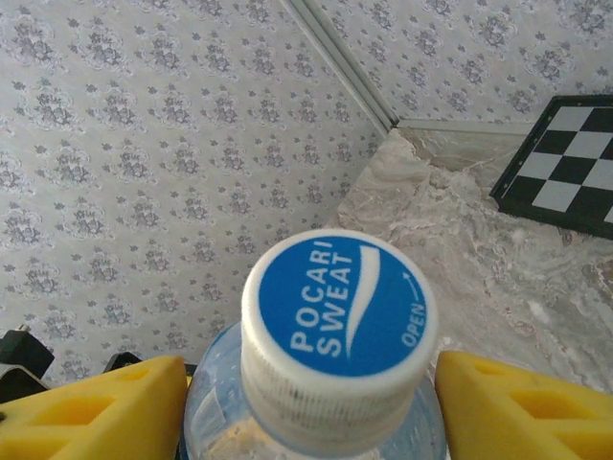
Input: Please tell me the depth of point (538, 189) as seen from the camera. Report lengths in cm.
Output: 47.6 cm.
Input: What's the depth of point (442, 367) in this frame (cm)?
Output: 8.7 cm.
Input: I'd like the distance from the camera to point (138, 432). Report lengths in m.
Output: 0.068 m.
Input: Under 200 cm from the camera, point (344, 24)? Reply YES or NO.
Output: YES.
